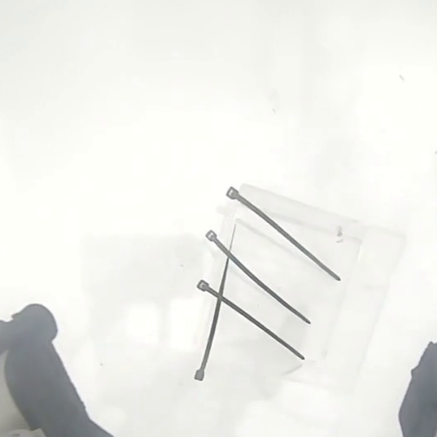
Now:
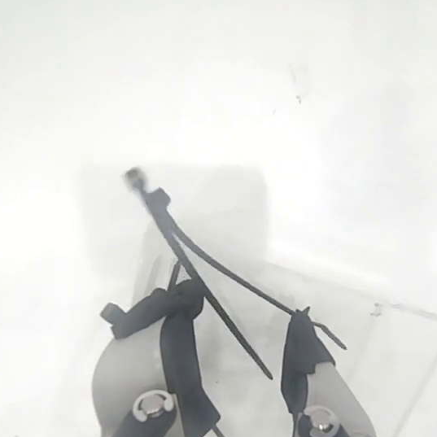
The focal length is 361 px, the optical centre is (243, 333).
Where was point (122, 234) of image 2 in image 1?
[171, 205]
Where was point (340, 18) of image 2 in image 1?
[292, 63]
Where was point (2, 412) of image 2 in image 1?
[89, 347]
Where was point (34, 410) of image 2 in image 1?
[113, 343]
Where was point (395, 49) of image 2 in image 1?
[325, 78]
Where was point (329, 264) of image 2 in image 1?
[305, 211]
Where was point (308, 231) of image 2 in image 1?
[289, 191]
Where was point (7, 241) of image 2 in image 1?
[94, 217]
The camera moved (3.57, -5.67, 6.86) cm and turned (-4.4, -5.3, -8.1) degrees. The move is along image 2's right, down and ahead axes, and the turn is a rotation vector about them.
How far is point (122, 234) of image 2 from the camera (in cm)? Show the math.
Match in image 1: (171, 205)
Lens distortion: small
Corrected for the turn = (171, 205) rotated by (4.4, 5.3, 8.1) degrees = (224, 168)
Parallax in x = 224 − 122 = 102 px
Pixels from centre = 224 − 243 = -19 px
Depth = (focal length × move right − pixels from centre × move ahead) ÷ parallax = (361 × 3.57 − (-19) × 6.86) ÷ 102 = (1288.77 − (-130.34)) ÷ 102 = 1419.11 ÷ 102 = 13.9 cm
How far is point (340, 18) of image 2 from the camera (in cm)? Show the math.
Match in image 1: (292, 63)
Lens distortion: small
Corrected for the turn = (292, 63) rotated by (4.4, 5.3, 8.1) degrees = (374, 23)
Parallax in x = 374 − 340 = 34 px
Pixels from centre = 374 − 243 = 131 px
Depth = (focal length × move right − pixels from centre × move ahead) ÷ parallax = (361 × 3.57 − 131 × 6.86) ÷ 34 = (1288.77 − 898.66) ÷ 34 = 390.11 ÷ 34 = 11.5 cm
